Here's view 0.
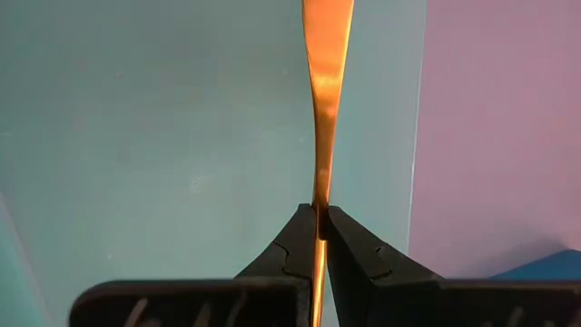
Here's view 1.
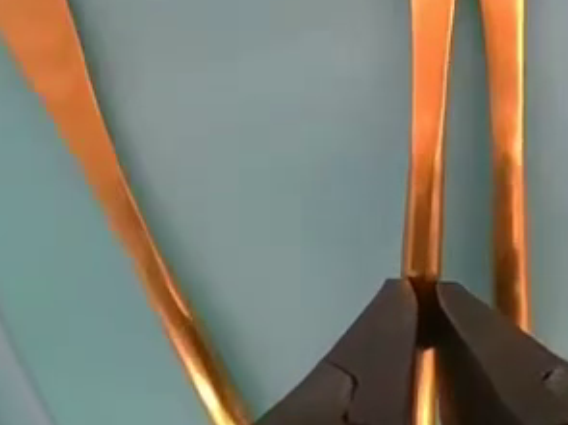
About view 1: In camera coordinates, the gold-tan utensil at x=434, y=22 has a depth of 4.2 inches.
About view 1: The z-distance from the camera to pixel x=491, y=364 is 2.8 inches.
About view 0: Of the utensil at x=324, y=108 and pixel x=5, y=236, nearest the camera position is the utensil at x=324, y=108.
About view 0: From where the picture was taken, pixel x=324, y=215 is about 3.8 inches away.
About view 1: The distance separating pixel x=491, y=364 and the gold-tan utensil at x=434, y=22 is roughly 2.4 inches.
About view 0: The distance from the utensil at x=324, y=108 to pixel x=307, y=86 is 3.3 inches.
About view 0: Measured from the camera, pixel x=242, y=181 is 6.7 inches away.
